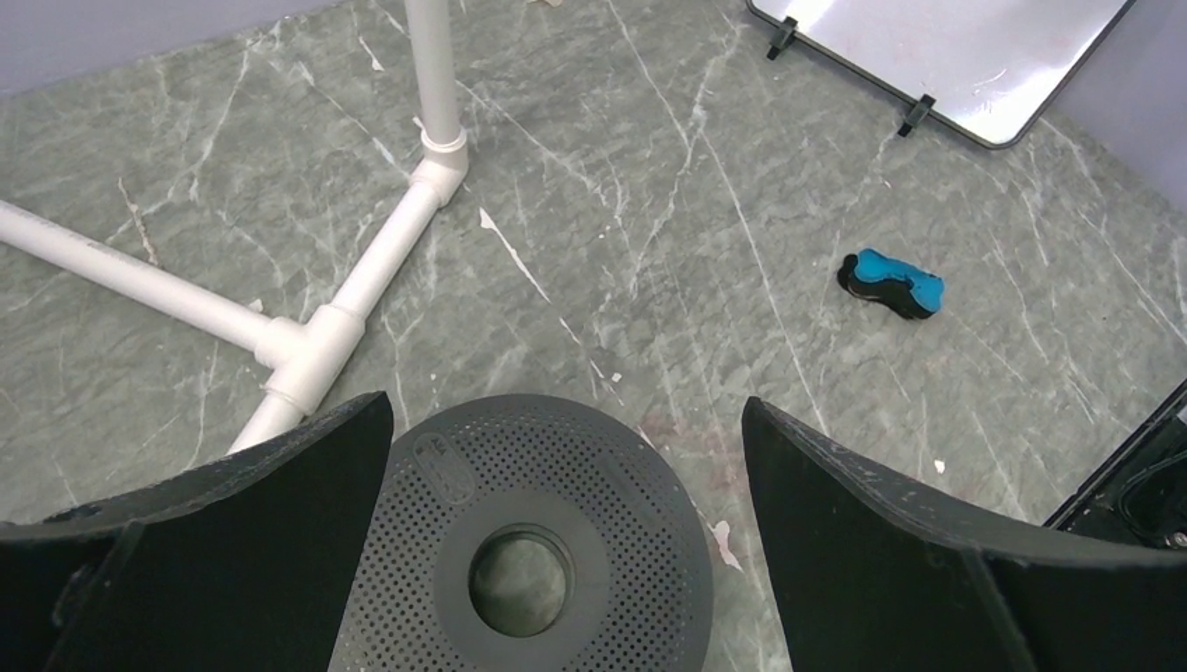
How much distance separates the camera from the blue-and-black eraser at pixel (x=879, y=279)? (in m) Approximately 0.476 m
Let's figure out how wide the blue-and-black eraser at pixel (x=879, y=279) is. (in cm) Approximately 3.6 cm
